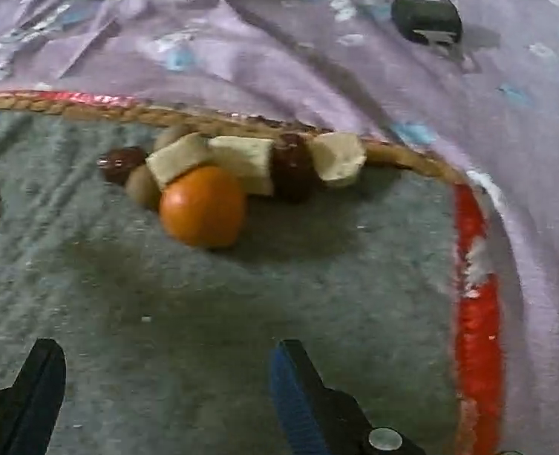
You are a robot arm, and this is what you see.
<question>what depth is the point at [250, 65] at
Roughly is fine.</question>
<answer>about 280 millimetres</answer>
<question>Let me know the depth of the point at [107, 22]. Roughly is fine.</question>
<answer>about 362 millimetres</answer>
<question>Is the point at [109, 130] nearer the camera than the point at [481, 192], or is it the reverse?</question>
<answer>the point at [481, 192]</answer>
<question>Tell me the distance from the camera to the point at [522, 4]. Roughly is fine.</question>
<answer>about 375 millimetres</answer>
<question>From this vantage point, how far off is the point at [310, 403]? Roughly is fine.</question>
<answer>about 90 millimetres</answer>
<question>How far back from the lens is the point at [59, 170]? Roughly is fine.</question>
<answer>about 230 millimetres</answer>
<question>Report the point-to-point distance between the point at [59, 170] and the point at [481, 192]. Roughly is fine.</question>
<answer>about 221 millimetres</answer>
